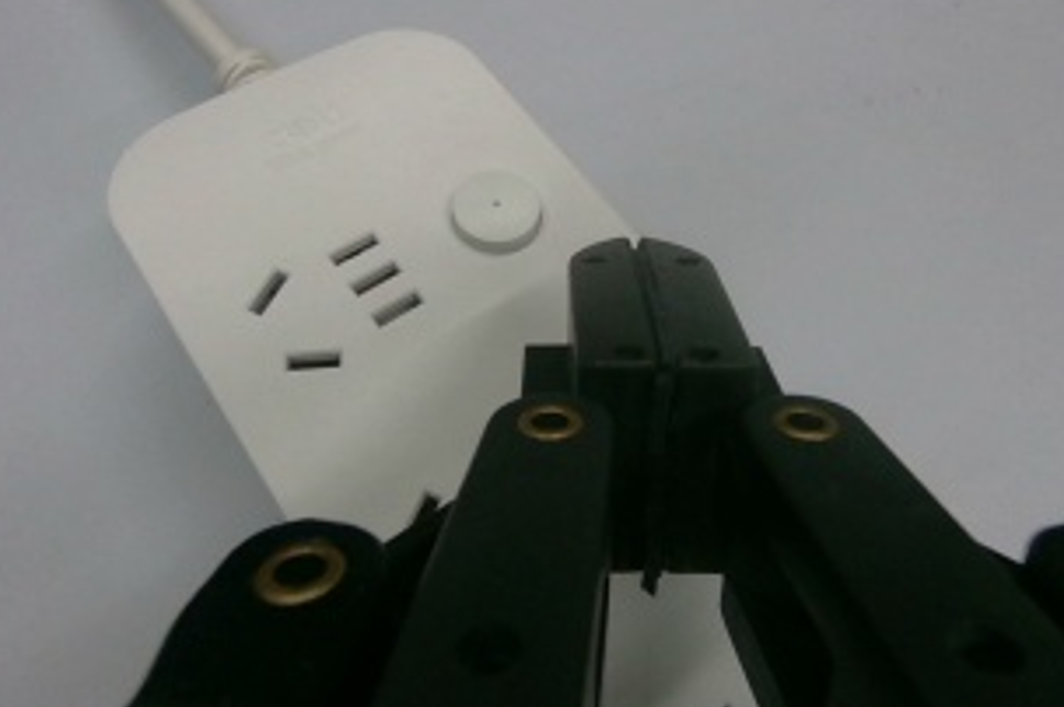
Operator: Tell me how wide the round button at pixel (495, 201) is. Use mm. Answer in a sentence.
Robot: Measured across, the round button at pixel (495, 201) comes to 14 mm.
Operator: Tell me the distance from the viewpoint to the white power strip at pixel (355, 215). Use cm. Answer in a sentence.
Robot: Seen from the camera, the white power strip at pixel (355, 215) lies at a depth of 12.2 cm.
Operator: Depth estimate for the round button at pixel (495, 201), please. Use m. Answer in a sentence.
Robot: The camera sees the round button at pixel (495, 201) at a depth of 0.124 m.
